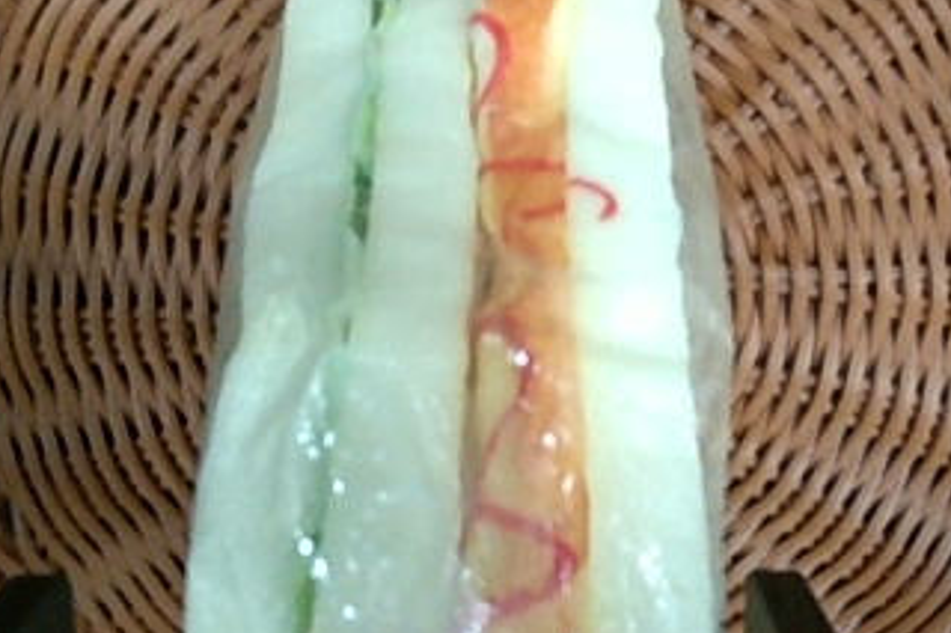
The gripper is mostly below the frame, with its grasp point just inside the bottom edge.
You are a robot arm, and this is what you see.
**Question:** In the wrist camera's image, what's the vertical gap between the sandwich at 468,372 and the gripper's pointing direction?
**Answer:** 4.6 centimetres up

